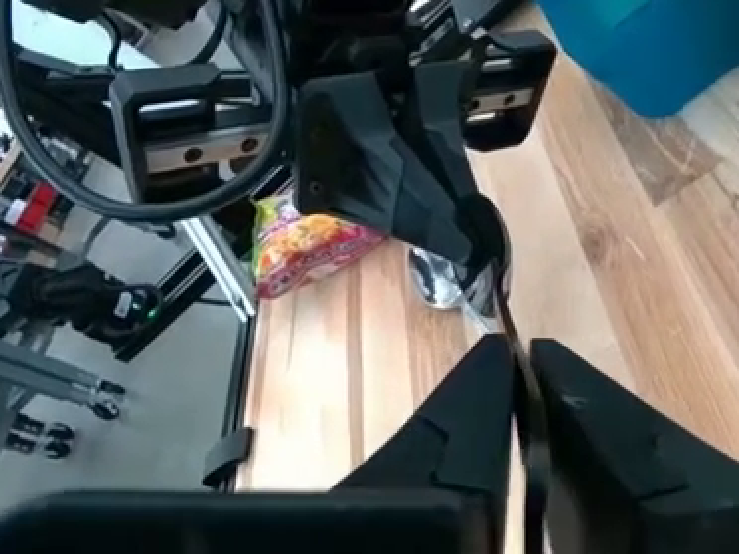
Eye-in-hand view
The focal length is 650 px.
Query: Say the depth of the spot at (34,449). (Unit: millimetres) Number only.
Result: 3624
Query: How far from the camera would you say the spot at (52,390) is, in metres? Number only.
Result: 3.179
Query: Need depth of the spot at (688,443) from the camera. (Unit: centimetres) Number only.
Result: 6.4
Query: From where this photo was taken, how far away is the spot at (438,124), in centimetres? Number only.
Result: 23.9
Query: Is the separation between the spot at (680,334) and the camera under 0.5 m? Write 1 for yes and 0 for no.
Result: 1
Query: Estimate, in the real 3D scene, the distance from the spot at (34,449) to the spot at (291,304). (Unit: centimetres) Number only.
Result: 356.1
